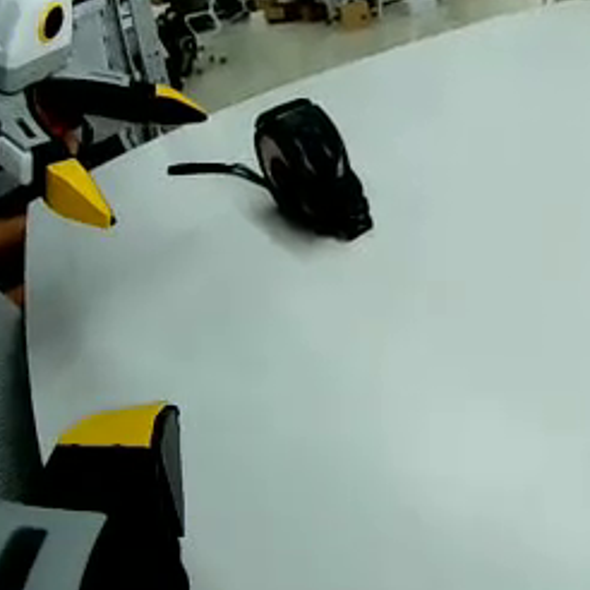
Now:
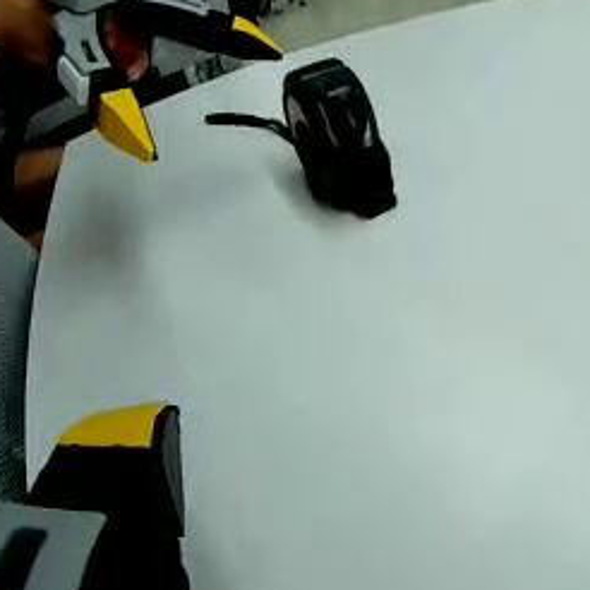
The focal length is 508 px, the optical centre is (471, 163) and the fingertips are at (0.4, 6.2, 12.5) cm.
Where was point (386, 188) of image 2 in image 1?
[362, 212]
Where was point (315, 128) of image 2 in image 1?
[292, 162]
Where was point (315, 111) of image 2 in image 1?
[292, 146]
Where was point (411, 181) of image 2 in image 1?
[382, 209]
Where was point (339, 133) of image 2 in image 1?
[316, 163]
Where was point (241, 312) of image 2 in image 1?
[225, 347]
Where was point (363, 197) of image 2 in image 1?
[343, 221]
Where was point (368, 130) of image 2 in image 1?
[340, 161]
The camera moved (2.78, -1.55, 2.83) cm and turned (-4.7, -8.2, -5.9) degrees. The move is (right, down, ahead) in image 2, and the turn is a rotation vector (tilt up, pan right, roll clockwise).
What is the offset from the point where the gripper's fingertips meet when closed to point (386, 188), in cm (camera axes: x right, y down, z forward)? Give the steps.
Same point in image 1: (362, 212)
Lens distortion: small
Corrected for the turn = (362, 212) rotated by (4.7, 8.2, 5.9) degrees = (434, 162)
Shift in x = 434 - 386 = 48 px
Pixels from centre = 434 - 471 = -37 px
Depth = (focal length * move right - pixels from centre * move ahead) / shift = (508 * 2.78 - (-37) * 2.83) / 48 = (1412.24 - (-104.71)) / 48 = 1516.95 / 48 = 31.6 cm
Right of the camera = (x - centre x) * depth / focal length = (386 - 471) * 31.6 / 508 = -5.3 cm
Down from the camera = (y - centre y) * depth / focal length = (188 - 163) * 31.6 / 508 = 1.6 cm
Offset = (right, down, depth) - fingertips = (-5.3, 1.6, 31.6) - (0.4, 6.2, 12.5) = (-5.7, -4.6, 19.1) cm
Between the fingers? no
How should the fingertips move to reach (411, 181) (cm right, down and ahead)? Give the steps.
Same point in image 1: (382, 209)
Lens distortion: small
Corrected for the turn = (382, 209) rotated by (4.7, 8.2, 5.9) degrees = (454, 161)
Shift in x = 454 - 411 = 43 px
Pixels from centre = 454 - 471 = -17 px
Depth = (focal length * move right - pixels from centre * move ahead) / shift = (508 * 2.78 - (-17) * 2.83) / 43 = (1412.24 - (-48.11)) / 43 = 1460.35 / 43 = 34.0 cm
Right of the camera = (x - centre x) * depth / focal length = (411 - 471) * 34.0 / 508 = -4.0 cm
Down from the camera = (y - centre y) * depth / focal length = (181 - 163) * 34.0 / 508 = 1.2 cm
Offset = (right, down, depth) - fingertips = (-4.0, 1.2, 34.0) - (0.4, 6.2, 12.5) = (-4.4, -5.0, 21.5) cm
Between the fingers? no
